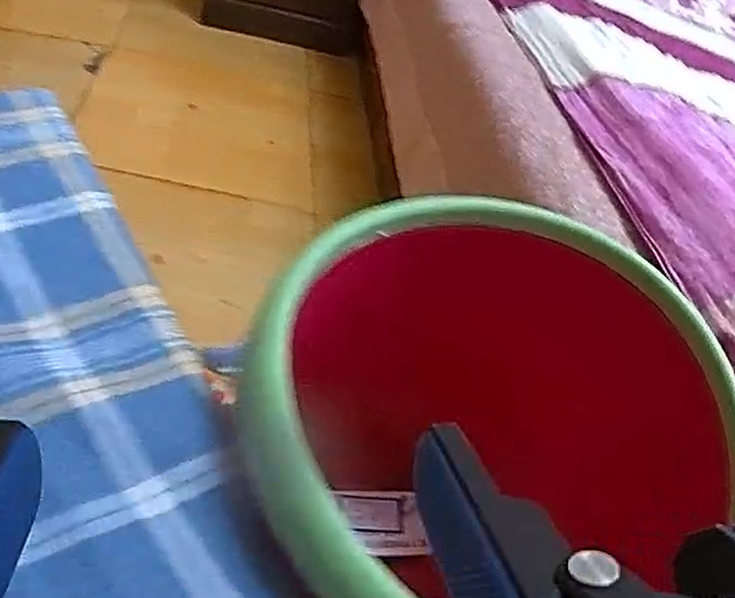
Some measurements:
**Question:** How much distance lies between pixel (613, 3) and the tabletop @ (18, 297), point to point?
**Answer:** My estimate is 1.40 m.

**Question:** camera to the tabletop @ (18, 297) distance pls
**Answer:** Approximately 0.26 m.

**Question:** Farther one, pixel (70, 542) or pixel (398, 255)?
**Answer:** It would be pixel (398, 255).

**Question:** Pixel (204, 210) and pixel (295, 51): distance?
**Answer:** It comes to 0.78 m.

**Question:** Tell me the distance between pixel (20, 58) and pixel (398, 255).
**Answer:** About 1.40 m apart.

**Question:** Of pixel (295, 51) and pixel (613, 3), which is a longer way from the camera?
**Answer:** Pixel (295, 51) is farther.

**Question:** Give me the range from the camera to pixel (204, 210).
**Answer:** 1.22 m from the camera.

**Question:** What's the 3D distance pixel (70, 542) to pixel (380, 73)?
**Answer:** Somewhere around 1.37 m.

